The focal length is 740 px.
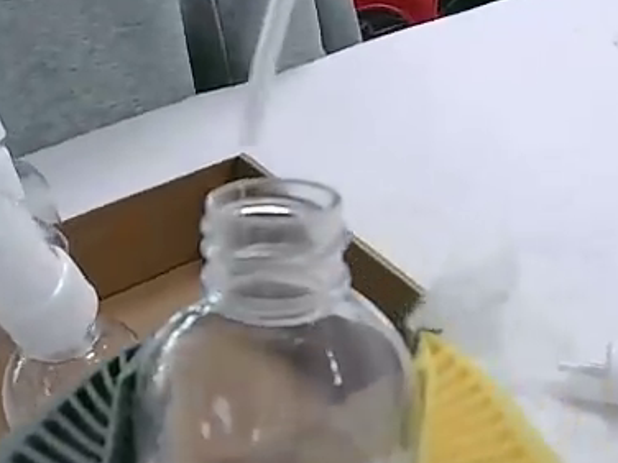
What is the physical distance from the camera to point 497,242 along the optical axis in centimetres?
39.0

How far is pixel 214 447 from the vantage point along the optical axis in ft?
0.329

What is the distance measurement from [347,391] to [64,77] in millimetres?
422

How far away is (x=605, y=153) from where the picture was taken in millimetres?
453

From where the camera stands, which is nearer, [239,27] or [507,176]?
[507,176]

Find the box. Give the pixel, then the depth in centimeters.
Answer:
[142, 235], 35.1 centimeters

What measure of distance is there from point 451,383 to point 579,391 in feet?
0.721

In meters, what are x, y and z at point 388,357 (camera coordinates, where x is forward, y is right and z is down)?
(0.110, 0.011, 0.018)

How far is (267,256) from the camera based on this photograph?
104mm

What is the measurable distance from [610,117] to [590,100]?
25mm

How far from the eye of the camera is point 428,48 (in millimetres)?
594

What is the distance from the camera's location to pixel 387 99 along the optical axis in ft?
1.732

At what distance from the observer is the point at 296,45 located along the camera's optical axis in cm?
57.1

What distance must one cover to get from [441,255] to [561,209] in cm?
7.6

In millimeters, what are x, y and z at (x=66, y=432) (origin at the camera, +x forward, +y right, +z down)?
(94, -31, 26)

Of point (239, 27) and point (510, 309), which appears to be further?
point (239, 27)

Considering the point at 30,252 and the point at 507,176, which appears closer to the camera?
the point at 30,252

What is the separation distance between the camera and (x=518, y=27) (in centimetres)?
61.9
